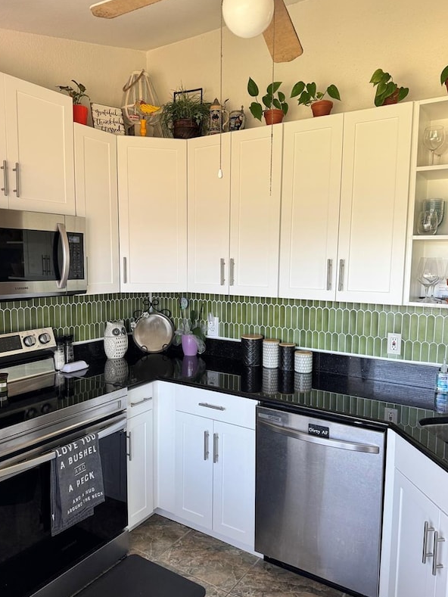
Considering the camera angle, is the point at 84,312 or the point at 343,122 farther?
the point at 84,312

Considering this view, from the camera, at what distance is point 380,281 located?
7.29 feet

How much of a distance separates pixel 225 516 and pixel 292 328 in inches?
45.4

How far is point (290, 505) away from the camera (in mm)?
2173

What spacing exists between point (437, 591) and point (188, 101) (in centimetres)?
279

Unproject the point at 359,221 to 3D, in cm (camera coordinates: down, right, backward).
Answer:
(-39, 68, -225)

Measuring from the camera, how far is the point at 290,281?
248 cm

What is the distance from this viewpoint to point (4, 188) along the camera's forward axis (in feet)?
6.71

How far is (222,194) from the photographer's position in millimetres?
2671

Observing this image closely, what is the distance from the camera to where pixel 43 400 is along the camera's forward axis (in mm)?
2074

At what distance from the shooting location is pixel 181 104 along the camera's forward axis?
2.83 metres

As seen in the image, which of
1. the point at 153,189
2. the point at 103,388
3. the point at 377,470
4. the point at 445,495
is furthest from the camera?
the point at 153,189

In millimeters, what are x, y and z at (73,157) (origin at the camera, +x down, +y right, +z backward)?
(-753, -808, -2395)

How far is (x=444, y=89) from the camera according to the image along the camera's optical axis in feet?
7.37

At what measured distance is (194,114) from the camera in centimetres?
282

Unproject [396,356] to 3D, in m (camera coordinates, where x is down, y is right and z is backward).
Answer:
(0.32, 0.95, -2.47)

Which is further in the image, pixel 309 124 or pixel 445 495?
pixel 309 124

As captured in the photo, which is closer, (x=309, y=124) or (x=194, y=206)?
(x=309, y=124)

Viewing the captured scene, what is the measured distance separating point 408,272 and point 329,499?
3.71 ft

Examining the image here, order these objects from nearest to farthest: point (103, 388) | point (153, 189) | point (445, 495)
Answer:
point (445, 495) → point (103, 388) → point (153, 189)

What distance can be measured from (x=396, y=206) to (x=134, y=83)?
1.86 meters

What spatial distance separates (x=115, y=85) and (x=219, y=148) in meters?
0.93

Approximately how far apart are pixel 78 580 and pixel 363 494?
1.42 m
